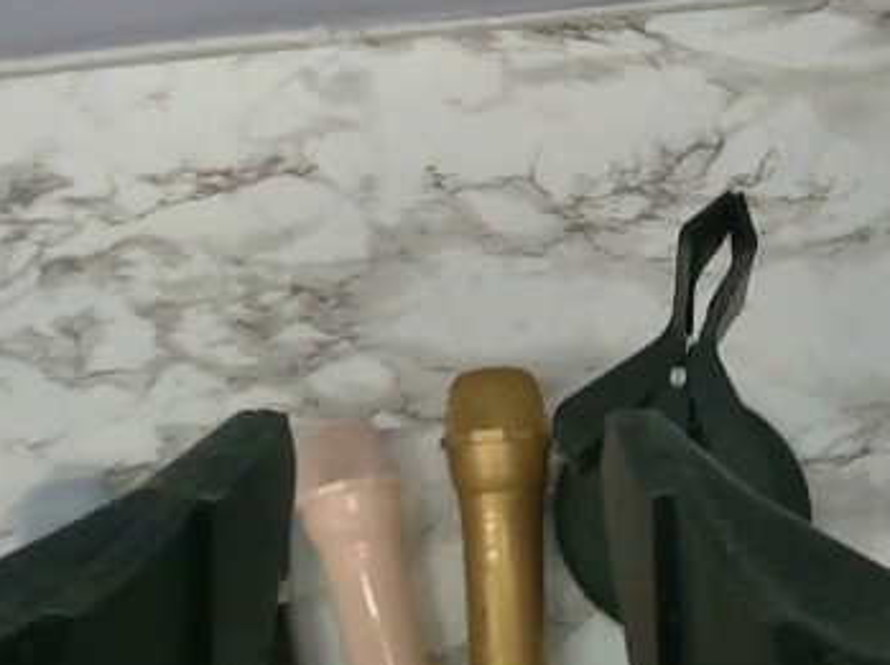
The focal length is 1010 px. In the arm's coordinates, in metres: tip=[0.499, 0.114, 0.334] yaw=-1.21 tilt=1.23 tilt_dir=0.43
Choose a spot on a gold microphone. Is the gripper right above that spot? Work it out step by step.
Gold microphone: pixel (496, 436)
Where the gripper would land: (611, 591)
Offset right in the image ≈ -0.041 m
Offset up in the image ≈ 0.060 m
Image right, in the arm's axes = (cos(yaw), sin(yaw)) = (cos(-1.21), sin(-1.21)) = (0.353, -0.936)
Image up, in the arm's axes = (-sin(yaw), cos(yaw)) = (0.936, 0.353)
Move = offset right * image right + offset up * image up = -0.041 * (0.353, -0.936) + 0.060 * (0.936, 0.353) = (0.042, 0.060) m
Target = tip + move = (0.499, 0.114) + (0.042, 0.060) = (0.541, 0.174) m
Length of the move = sqrt(0.042^2 + 0.060^2) = 0.073 m
Lined up (within 0.02 m)? 0.073 >= 0.02, so no
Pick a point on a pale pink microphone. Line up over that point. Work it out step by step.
Pale pink microphone: pixel (348, 493)
Where the gripper would land: (611, 591)
Offset right in the image ≈ -0.107 m
Offset up in the image ≈ 0.039 m
Image right, in the arm's axes = (cos(yaw), sin(yaw)) = (cos(-1.21), sin(-1.21)) = (0.353, -0.936)
Image up, in the arm's axes = (-sin(yaw), cos(yaw)) = (0.936, 0.353)
Move = offset right * image right + offset up * image up = -0.107 * (0.353, -0.936) + 0.039 * (0.936, 0.353) = (-0.001, 0.114) m
Target = tip + move = (0.499, 0.114) + (-0.001, 0.114) = (0.498, 0.228) m
Length of the move = sqrt((-0.001)^2 + 0.114^2) = 0.114 m
Lined up to begin with (within 0.02 m)? 0.114 >= 0.02, so no
